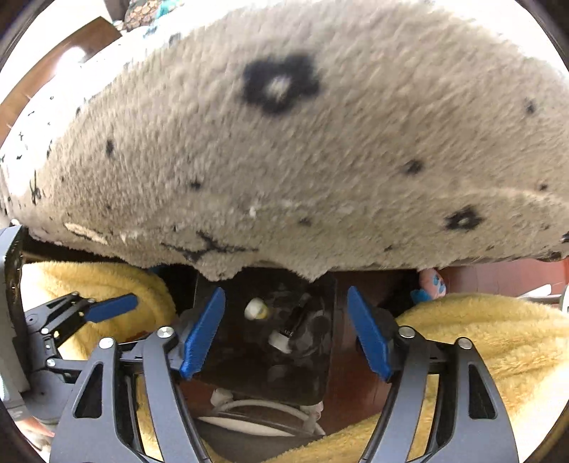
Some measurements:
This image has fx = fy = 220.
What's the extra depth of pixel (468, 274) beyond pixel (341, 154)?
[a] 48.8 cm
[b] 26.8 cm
[b] 26.8 cm
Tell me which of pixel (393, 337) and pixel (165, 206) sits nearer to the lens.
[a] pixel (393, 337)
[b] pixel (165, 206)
[a] pixel (393, 337)
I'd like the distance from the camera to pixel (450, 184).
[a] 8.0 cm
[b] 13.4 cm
[a] 8.0 cm
